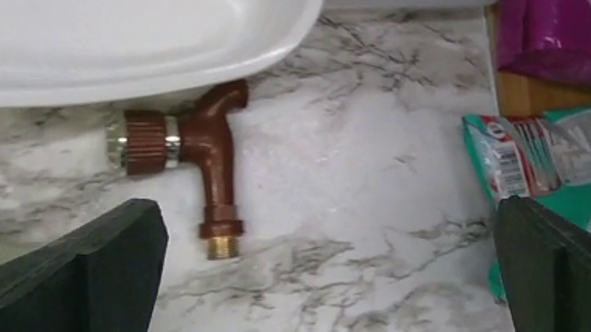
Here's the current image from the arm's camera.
To look directly at the brown tap fitting, should a person sharing the camera's viewpoint turn right or left?
left
Which side of the image centre is crowded by the brown tap fitting, left or right?
left
